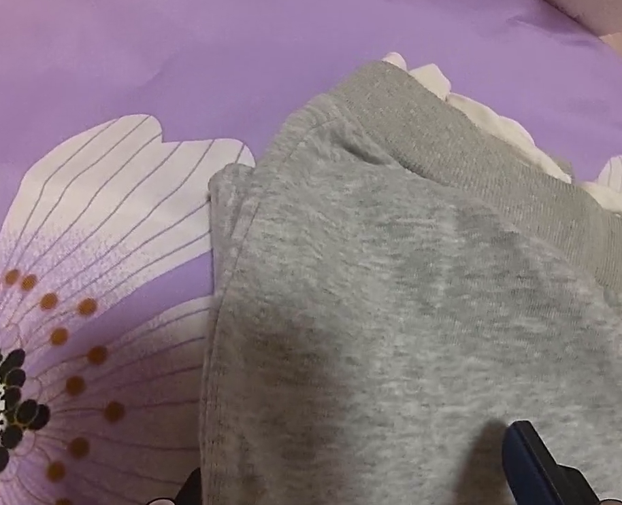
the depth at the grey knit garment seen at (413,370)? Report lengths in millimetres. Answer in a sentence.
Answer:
The distance from the camera to the grey knit garment seen at (413,370) is 112 millimetres.
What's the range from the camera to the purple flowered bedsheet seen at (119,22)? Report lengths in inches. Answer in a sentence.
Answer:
The purple flowered bedsheet seen at (119,22) has a depth from the camera of 7.2 inches.
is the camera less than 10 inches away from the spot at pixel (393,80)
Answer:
Yes
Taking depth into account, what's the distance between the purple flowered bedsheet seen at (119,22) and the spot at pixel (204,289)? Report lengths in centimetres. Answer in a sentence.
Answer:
The real-world distance between the purple flowered bedsheet seen at (119,22) and the spot at pixel (204,289) is approximately 16.1 centimetres.
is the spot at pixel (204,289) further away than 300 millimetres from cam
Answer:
No
